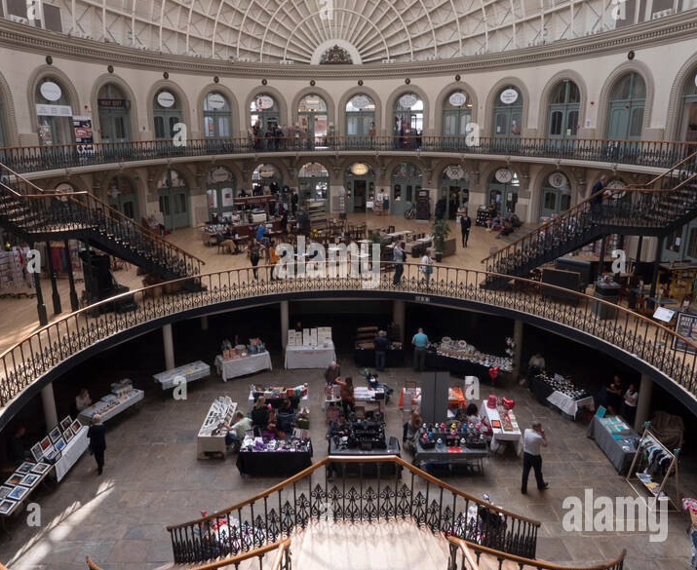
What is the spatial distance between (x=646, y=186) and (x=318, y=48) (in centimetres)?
2673

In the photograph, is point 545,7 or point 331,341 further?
point 545,7

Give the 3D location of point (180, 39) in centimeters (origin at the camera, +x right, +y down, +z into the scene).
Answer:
(-893, -1293, 2990)

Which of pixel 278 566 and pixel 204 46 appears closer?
pixel 278 566

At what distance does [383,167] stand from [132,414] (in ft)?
73.1

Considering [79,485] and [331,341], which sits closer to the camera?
[79,485]

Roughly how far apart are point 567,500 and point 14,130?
69.2 feet

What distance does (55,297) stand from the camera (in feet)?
50.9

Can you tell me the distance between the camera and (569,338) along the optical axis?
16.5 metres

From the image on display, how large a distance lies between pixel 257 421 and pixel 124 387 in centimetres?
465

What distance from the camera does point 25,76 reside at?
20445 mm

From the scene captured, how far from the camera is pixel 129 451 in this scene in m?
14.1

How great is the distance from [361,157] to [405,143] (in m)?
2.76

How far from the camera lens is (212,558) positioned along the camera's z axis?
9625mm

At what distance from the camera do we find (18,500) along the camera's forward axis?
432 inches

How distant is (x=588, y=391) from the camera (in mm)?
17347

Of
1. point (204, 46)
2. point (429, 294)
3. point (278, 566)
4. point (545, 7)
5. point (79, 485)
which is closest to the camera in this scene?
point (278, 566)

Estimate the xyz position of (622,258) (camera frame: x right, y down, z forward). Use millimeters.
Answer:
(8967, -825, 18875)

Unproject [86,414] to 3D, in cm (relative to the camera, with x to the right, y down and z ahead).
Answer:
(-700, 347, 1453)

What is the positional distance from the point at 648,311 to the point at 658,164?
6466mm

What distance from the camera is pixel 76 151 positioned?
22.1 m

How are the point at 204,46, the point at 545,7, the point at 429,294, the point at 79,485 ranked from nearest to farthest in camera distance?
the point at 79,485 → the point at 429,294 → the point at 545,7 → the point at 204,46

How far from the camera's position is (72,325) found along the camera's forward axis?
1473cm
